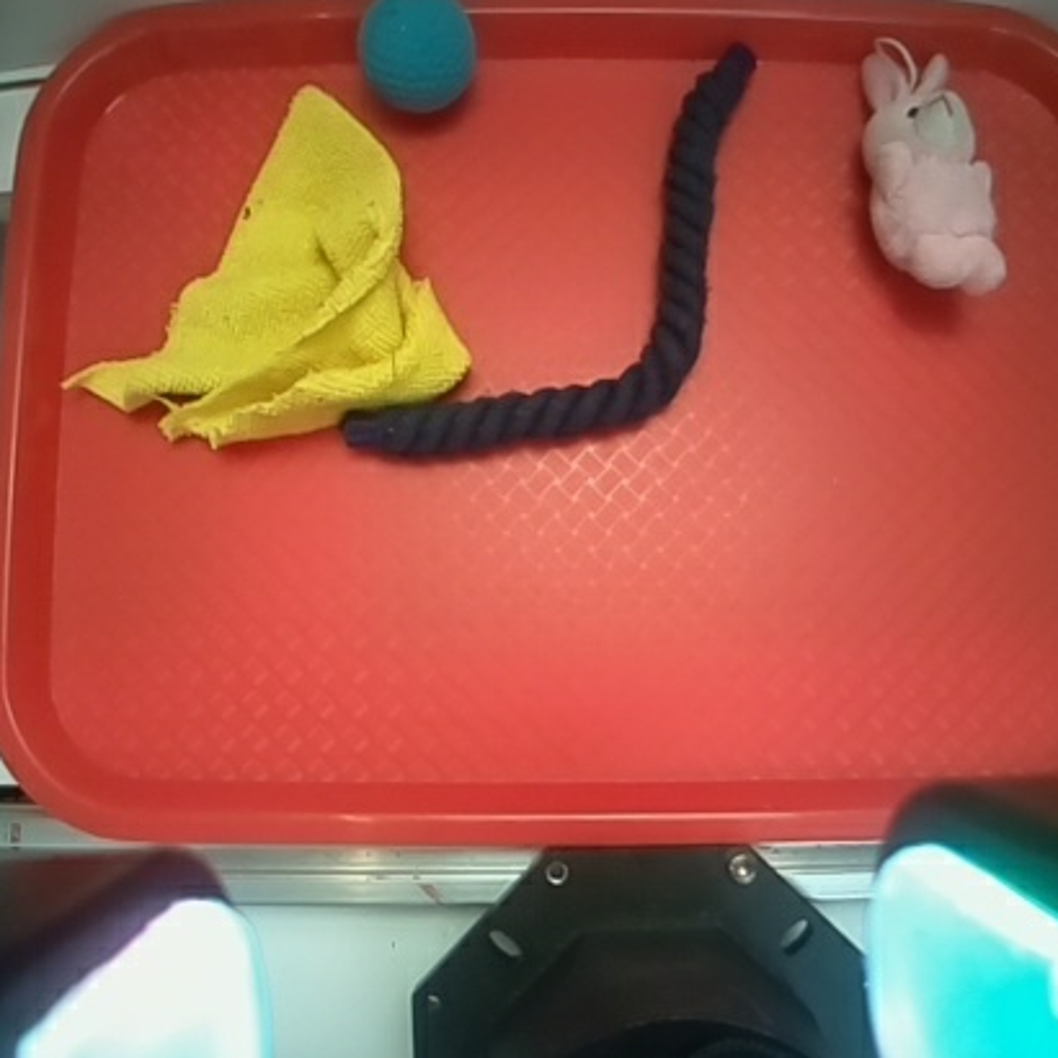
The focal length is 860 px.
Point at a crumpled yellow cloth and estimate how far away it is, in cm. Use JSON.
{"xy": [308, 298], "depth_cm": 28.1}
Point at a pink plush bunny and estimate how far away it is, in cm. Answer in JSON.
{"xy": [930, 171], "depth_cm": 27.6}
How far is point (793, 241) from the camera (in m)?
0.306
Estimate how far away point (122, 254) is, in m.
0.301
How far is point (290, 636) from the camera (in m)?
0.290
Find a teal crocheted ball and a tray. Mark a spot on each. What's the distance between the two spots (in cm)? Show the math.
Teal crocheted ball: pixel (414, 39), depth ~ 27.7 cm
Tray: pixel (566, 648), depth ~ 29.2 cm
Gap in the image plane ~ 21.2 cm
Depth gap = 29.2 - 27.7 = 1.5 cm
Straight-line distance = sqrt(gap in the image plane**2 + depth gap**2) = sqrt(21.2**2 + 1.5**2) = 21.3 cm
